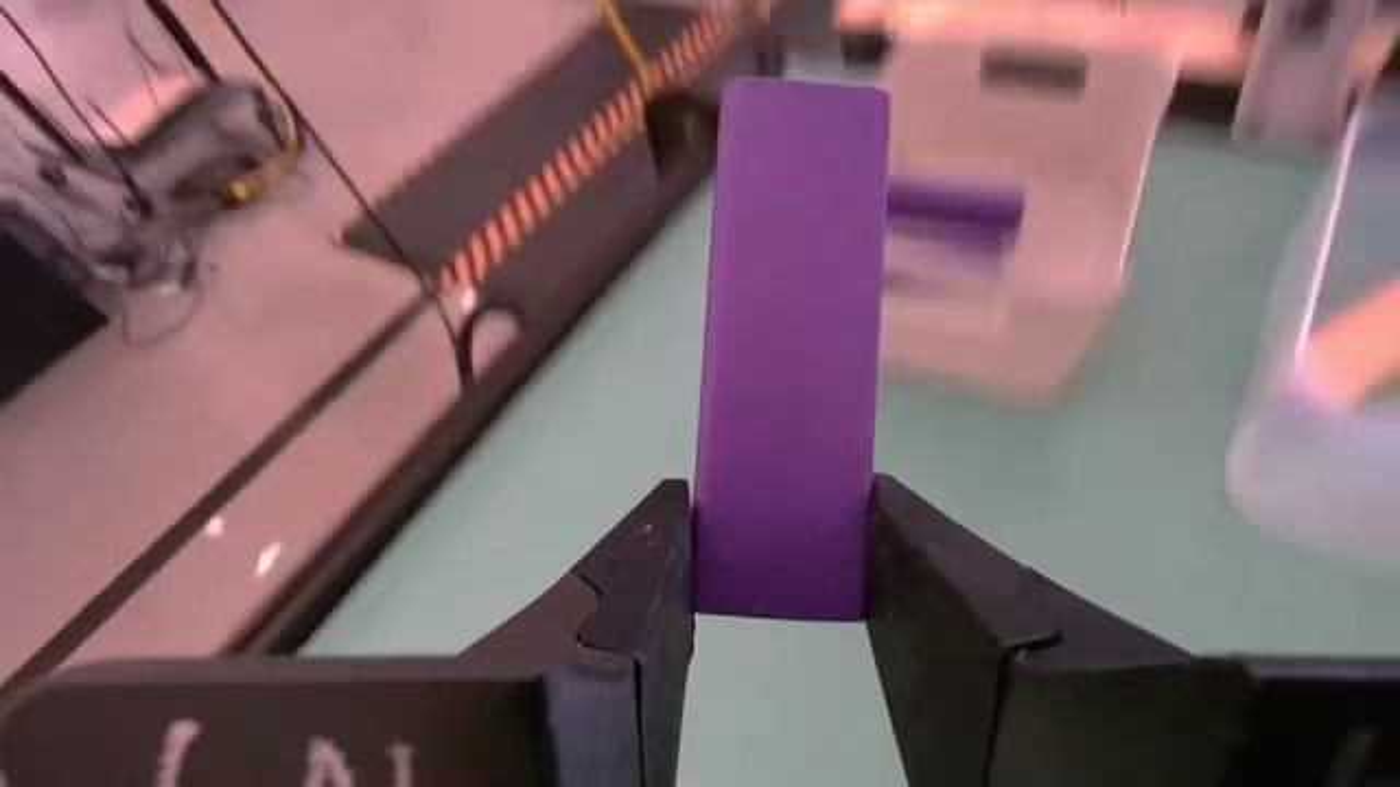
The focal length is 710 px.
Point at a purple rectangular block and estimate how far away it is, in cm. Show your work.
Position in the image: (784, 462)
Edge pixels: (776, 615), (807, 84)
Apparent size = sqrt((807 - 776)**2 + (615 - 84)**2) = 532 px
Physical size ~ 6.9 cm
Distance = focal length * physical size / apparent size = 710 * 6.9 / 532 = 9.2 cm
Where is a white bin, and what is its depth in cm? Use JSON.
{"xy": [1029, 116], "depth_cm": 40.0}
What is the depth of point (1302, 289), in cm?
26.5
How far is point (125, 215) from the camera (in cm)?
215.3
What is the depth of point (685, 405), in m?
0.35
